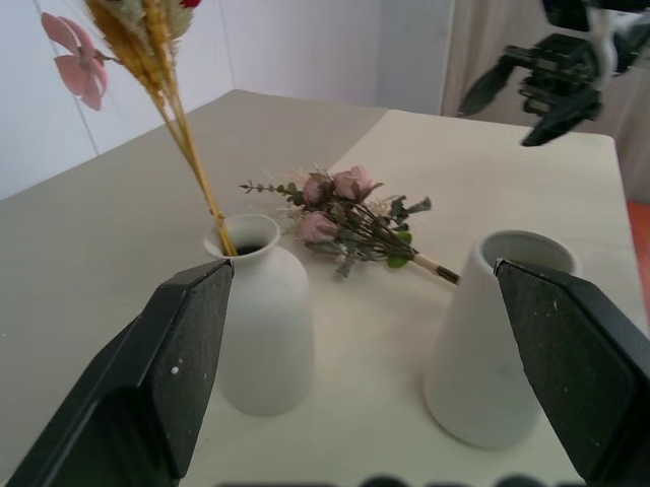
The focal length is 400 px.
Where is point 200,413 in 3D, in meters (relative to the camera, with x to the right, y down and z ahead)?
(-0.025, 0.033, 0.078)

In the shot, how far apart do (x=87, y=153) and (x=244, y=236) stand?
579 mm

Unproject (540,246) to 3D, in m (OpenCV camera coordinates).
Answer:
(0.126, 0.000, 0.233)

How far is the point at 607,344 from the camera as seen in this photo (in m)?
0.063

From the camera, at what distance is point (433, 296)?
1.243 feet

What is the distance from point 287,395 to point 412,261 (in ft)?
0.610

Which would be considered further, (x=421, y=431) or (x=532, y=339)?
(x=421, y=431)

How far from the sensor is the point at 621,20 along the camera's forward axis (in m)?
0.290

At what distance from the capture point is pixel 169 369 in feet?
0.211

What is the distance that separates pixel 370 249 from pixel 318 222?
0.197 feet

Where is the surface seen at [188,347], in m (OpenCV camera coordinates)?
(-0.025, 0.019, 0.072)

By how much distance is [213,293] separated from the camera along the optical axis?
89mm

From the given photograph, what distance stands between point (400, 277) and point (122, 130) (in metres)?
0.602

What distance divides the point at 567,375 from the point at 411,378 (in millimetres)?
252

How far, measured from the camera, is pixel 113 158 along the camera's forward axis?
0.651 meters

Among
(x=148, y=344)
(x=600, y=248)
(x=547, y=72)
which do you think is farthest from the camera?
(x=600, y=248)

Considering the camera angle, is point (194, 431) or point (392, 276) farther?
point (392, 276)

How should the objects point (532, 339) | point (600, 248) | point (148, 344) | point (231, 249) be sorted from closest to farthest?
point (148, 344), point (532, 339), point (231, 249), point (600, 248)

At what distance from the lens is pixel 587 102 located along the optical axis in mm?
299

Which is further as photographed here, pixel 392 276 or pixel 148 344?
pixel 392 276

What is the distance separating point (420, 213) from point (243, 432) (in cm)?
31.9

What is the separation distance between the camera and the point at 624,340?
0.063 m

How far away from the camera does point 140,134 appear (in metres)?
0.731
